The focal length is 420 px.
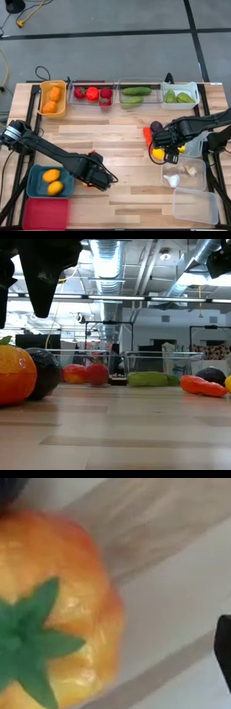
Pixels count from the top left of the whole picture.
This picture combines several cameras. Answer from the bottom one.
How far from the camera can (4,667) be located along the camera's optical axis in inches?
5.40

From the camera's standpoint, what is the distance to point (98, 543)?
0.20 meters

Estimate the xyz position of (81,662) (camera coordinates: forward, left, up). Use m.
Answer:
(0.144, 0.012, -0.023)

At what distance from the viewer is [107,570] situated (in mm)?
201

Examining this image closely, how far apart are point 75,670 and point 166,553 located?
0.08 meters

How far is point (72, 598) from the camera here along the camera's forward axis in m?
0.14

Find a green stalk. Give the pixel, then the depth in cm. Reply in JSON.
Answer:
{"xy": [21, 635], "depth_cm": 13.5}

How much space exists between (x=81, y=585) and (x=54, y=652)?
2.3 cm

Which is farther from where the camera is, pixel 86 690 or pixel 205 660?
pixel 205 660

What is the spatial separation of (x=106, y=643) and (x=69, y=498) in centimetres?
7.2

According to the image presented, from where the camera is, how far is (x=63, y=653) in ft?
0.46

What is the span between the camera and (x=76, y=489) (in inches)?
7.34

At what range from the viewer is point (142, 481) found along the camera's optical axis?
191 mm

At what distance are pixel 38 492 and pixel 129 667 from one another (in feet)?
0.32

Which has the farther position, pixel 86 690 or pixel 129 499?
pixel 129 499

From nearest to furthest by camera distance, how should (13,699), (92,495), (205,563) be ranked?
(13,699)
(92,495)
(205,563)

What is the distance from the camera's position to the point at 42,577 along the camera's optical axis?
0.14 meters

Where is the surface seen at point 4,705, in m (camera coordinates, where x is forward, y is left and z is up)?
(0.145, 0.038, -0.039)
